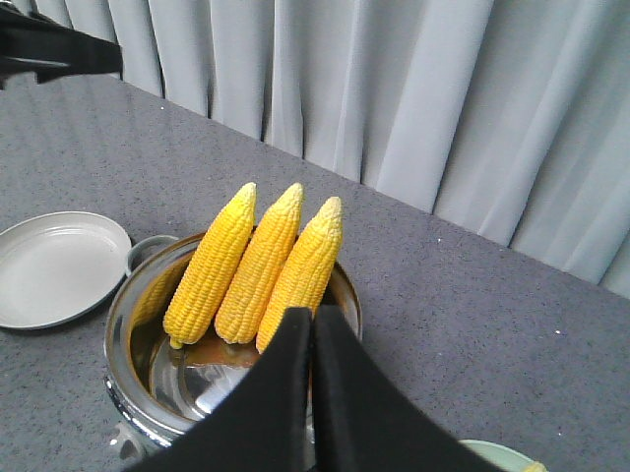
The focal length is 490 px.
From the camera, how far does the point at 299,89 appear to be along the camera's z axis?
2.598ft

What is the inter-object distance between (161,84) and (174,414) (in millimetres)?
767

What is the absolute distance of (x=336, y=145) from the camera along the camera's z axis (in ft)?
2.689

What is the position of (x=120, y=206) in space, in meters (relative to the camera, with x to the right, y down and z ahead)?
(-0.300, -0.021, 0.755)

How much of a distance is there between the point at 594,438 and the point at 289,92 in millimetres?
618

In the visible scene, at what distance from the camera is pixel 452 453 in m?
0.062

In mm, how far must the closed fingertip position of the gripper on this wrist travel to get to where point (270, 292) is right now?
382

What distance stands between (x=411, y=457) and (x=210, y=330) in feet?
1.625

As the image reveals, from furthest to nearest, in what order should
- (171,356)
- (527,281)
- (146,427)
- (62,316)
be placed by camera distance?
(527,281) > (62,316) > (171,356) > (146,427)

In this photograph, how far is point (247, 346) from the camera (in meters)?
0.523

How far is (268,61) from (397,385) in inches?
21.58

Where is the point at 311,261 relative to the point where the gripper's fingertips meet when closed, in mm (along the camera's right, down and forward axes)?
(-4, 9, 346)

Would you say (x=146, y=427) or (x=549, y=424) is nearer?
(x=146, y=427)

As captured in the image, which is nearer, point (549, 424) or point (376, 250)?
point (549, 424)

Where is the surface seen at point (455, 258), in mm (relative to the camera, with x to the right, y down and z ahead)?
(206, 56, 719)

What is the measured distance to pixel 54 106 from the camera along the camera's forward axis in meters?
0.954

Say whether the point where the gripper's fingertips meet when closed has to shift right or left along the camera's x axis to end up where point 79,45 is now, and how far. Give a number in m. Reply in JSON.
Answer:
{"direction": "left", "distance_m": 0.168}

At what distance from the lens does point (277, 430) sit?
6.7cm

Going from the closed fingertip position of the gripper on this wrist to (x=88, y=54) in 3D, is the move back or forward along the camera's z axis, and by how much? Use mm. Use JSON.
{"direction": "forward", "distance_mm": 260}

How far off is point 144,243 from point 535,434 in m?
0.467

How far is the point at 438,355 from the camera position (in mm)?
595

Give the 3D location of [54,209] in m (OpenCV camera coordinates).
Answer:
(-0.393, -0.016, 0.740)

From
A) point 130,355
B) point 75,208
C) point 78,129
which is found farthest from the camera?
point 78,129

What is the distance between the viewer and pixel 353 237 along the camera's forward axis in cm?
73.5

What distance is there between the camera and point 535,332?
0.628 metres

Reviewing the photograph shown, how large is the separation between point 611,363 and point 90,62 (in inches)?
25.69

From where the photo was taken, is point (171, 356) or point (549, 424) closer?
point (171, 356)
